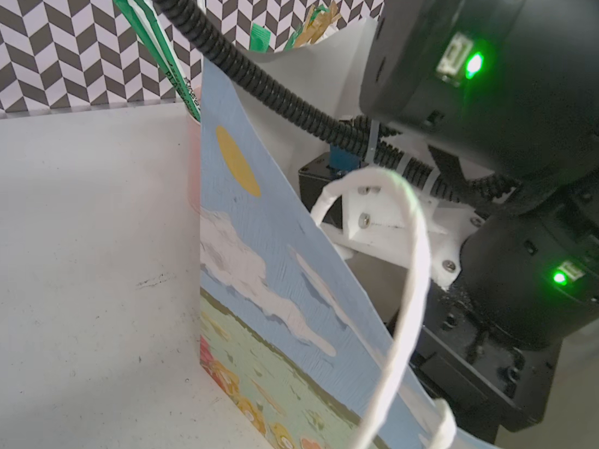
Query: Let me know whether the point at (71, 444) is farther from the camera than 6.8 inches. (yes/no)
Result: Yes
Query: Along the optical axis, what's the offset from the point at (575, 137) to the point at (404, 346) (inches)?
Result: -0.9
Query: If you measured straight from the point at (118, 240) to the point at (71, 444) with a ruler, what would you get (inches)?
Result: 8.0
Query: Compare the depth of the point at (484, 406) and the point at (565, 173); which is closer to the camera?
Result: point at (565, 173)
